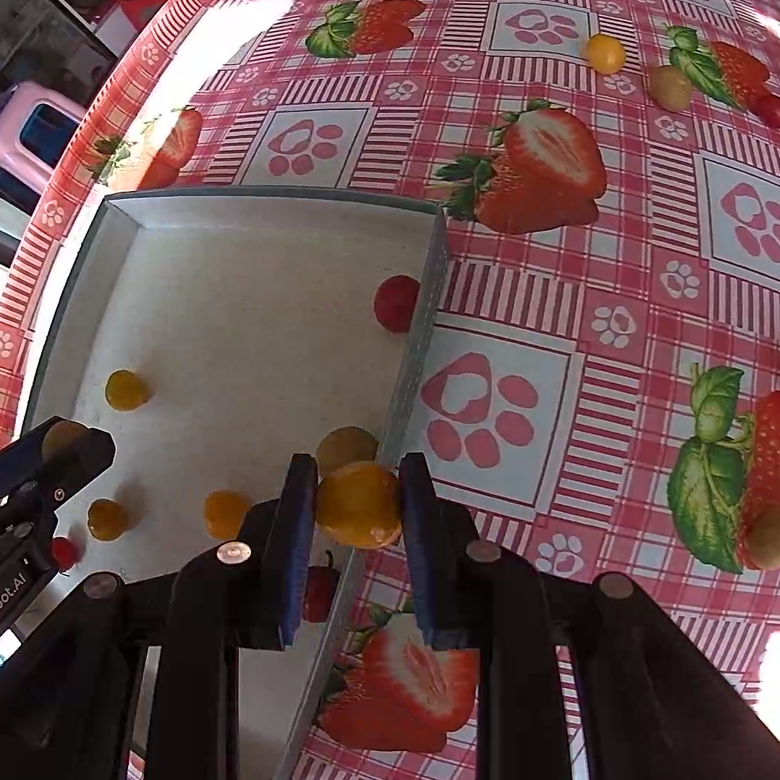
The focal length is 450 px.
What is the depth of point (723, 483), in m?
0.13
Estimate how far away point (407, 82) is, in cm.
22.8
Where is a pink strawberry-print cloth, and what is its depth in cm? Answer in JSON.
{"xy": [553, 416], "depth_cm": 16.1}
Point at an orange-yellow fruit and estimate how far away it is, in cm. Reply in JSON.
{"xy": [223, 511], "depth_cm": 17.2}
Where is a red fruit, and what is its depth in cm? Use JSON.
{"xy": [396, 298], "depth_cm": 17.5}
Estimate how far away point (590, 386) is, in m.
0.16
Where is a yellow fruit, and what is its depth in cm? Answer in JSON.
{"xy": [356, 507], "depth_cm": 10.7}
